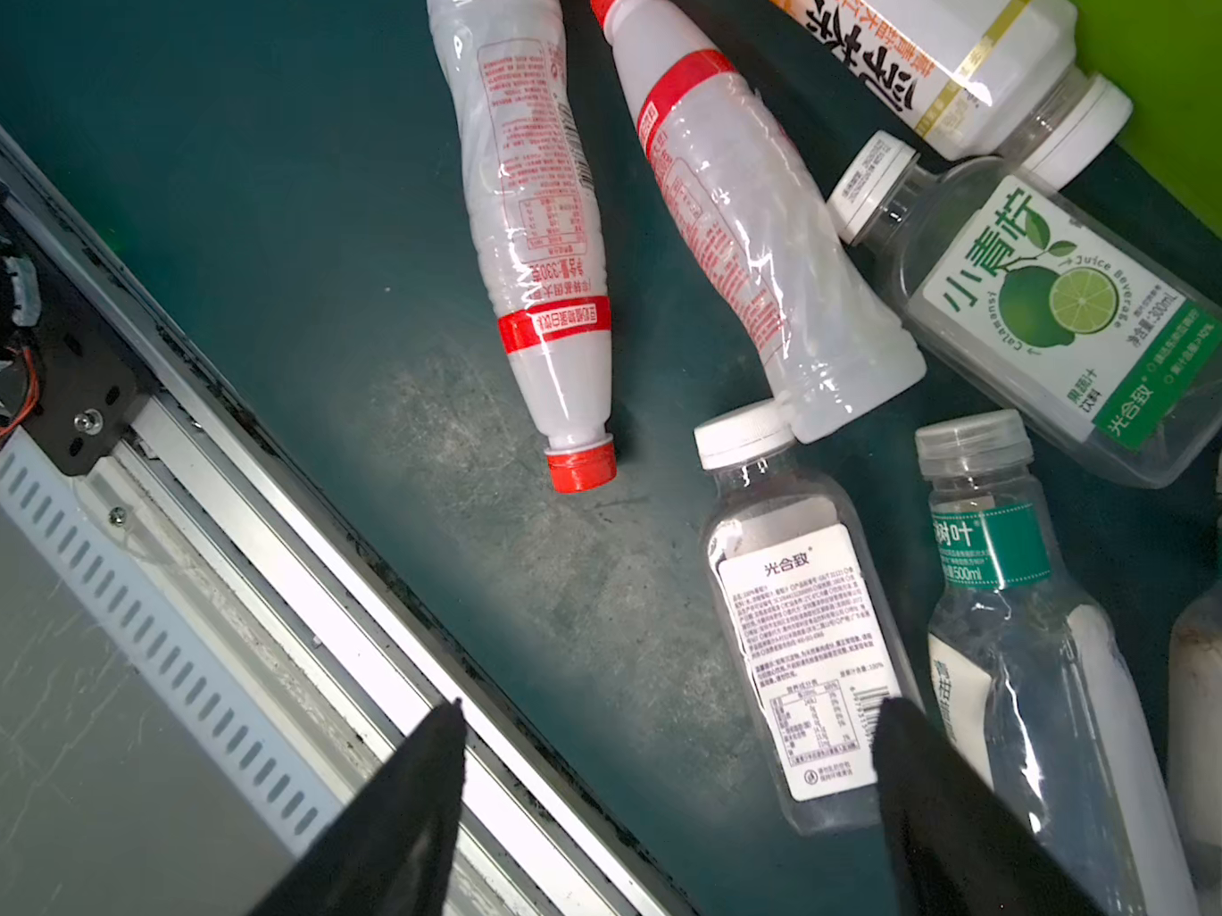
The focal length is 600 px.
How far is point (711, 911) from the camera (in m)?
0.29
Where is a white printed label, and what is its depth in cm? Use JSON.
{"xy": [806, 623], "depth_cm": 23.5}
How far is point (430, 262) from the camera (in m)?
0.30
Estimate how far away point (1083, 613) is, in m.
0.22
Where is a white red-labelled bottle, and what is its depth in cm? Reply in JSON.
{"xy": [842, 359], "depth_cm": 21.4}
